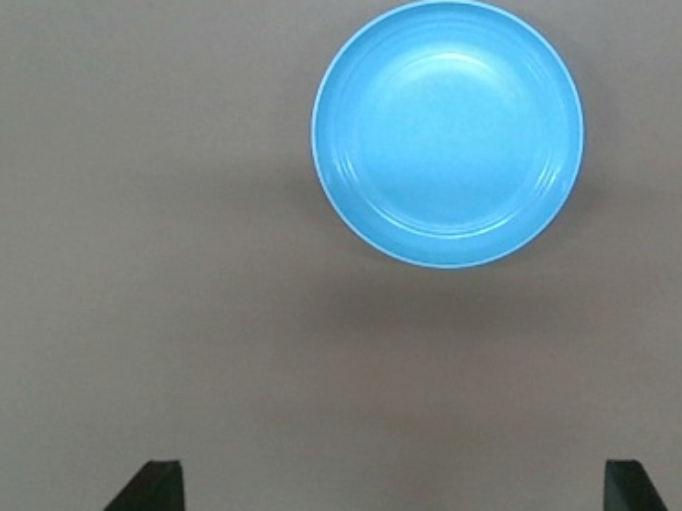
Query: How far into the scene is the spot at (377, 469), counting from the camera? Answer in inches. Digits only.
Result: 24.7
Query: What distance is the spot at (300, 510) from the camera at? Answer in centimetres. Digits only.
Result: 65.0
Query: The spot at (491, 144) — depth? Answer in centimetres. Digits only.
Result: 51.9
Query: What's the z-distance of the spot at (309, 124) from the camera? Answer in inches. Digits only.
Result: 21.3
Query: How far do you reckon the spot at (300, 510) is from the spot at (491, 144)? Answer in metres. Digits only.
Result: 0.362
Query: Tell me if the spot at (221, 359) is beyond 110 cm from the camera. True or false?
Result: false
